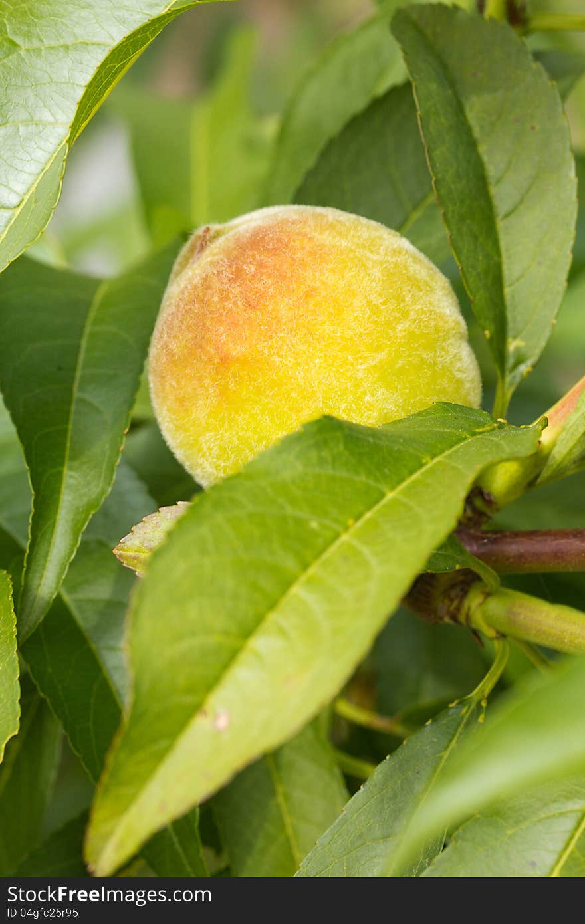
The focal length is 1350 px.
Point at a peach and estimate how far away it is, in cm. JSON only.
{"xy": [298, 336], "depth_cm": 23.9}
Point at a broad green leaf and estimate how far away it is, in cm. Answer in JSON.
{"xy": [276, 601], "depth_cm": 19.4}
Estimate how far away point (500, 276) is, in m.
0.286
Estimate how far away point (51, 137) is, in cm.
24.1
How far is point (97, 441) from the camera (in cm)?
26.9
